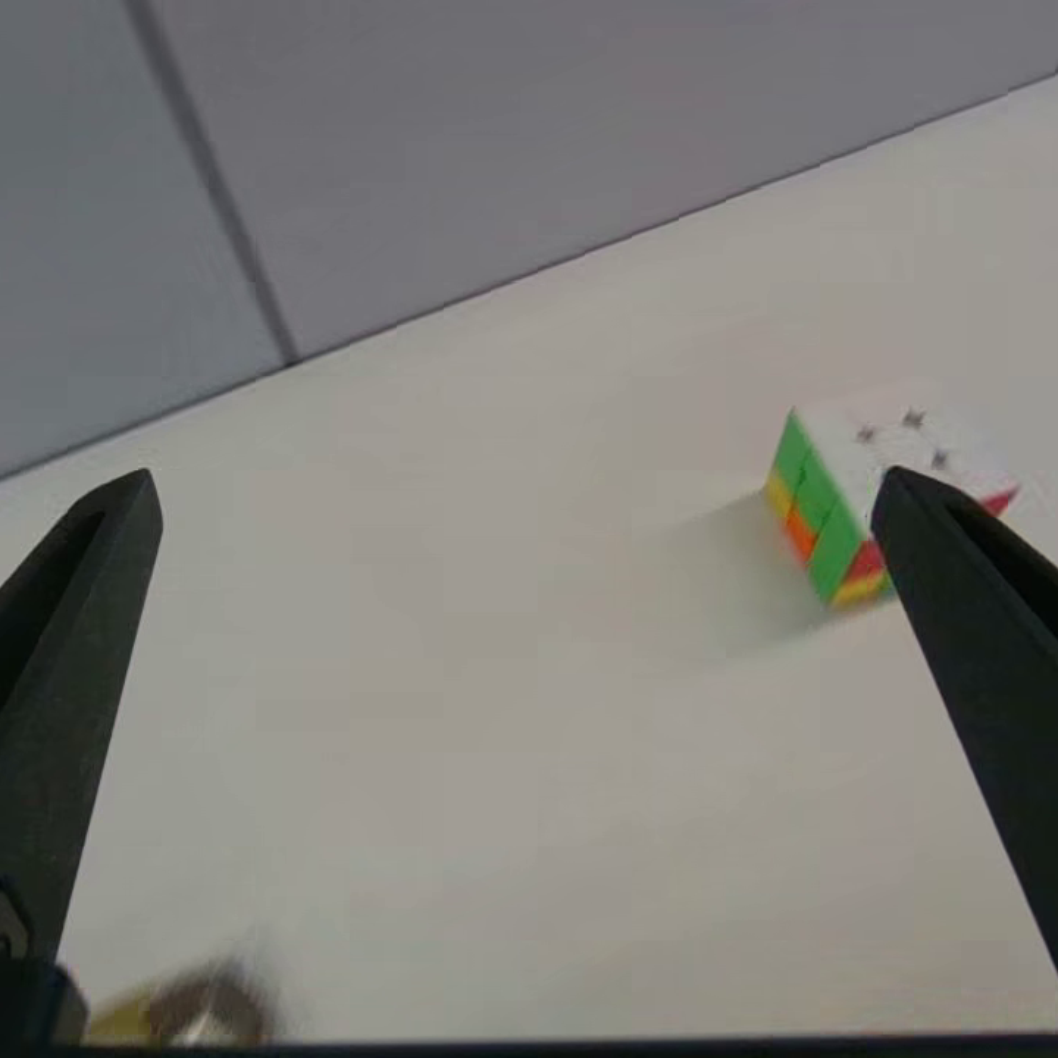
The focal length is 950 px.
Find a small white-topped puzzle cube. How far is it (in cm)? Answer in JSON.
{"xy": [872, 431], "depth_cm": 32.5}
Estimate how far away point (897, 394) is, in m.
0.331
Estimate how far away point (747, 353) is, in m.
0.416
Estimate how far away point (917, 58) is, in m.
0.428
